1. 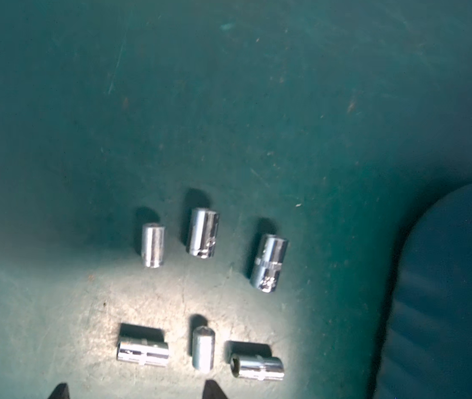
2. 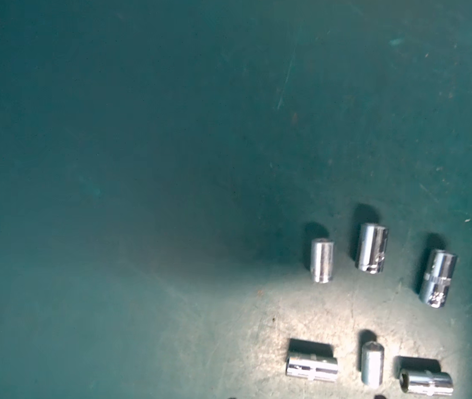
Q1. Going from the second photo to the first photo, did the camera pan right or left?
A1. right

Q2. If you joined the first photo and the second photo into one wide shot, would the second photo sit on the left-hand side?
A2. yes

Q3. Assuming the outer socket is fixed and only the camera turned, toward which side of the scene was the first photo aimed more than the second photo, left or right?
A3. right

